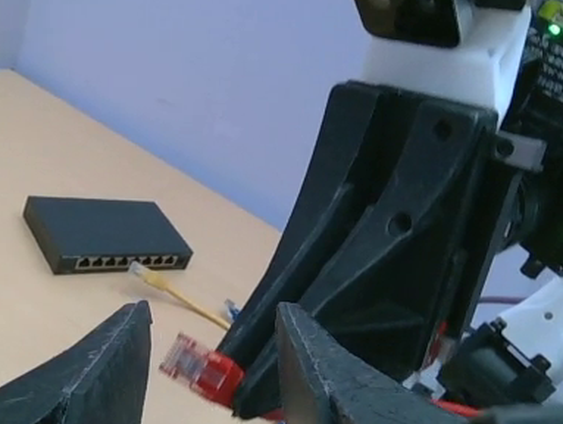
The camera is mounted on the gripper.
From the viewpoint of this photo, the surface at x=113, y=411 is 103 millimeters away.
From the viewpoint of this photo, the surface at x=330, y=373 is 94 millimeters away.
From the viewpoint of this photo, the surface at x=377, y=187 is 213 millimeters away.
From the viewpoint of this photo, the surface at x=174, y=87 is 867 millimeters away.
